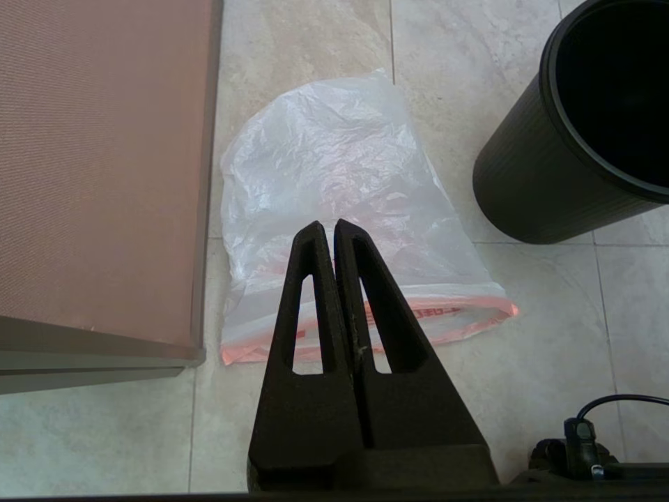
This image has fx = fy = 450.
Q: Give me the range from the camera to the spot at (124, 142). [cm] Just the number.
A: 37.6
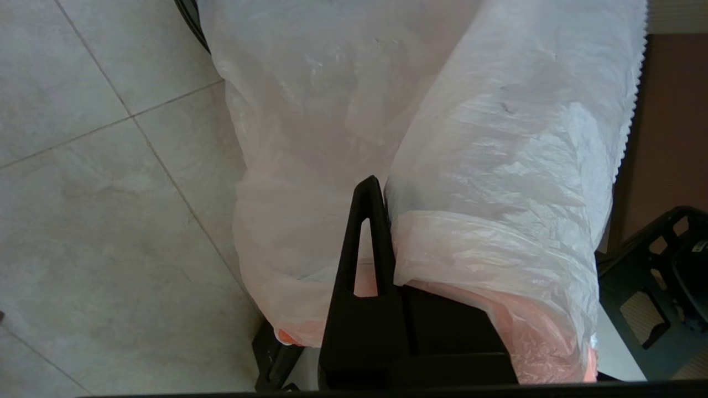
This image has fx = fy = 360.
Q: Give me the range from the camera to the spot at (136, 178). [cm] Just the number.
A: 53.8
